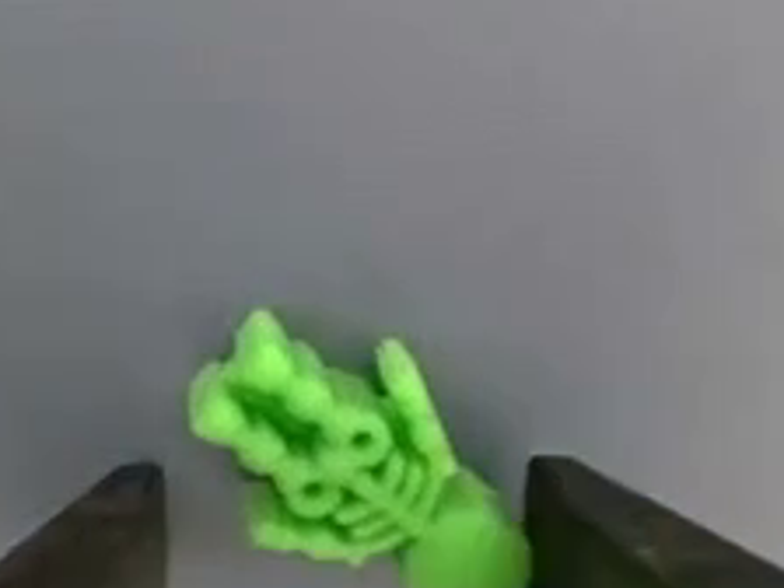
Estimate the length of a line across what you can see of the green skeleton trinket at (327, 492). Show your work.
True size ≈ 2.0 cm
Opposite edges: (252, 538), (443, 422)
Size in pixels = √((443 - 252)² + (538 - 422)²) = 223 px
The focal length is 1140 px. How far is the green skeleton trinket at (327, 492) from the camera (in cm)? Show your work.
Distance from the camera = focal length × true size / size in pixels = 1140 × 2.0 / 223 = 10.2 cm
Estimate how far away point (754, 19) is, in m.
0.094
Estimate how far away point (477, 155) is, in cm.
9.6
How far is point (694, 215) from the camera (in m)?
0.101
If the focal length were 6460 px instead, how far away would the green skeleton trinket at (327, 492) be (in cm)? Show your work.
Distance from the camera = focal length × true size / size in pixels = 6460 × 2.0 / 223 = 57.9 cm
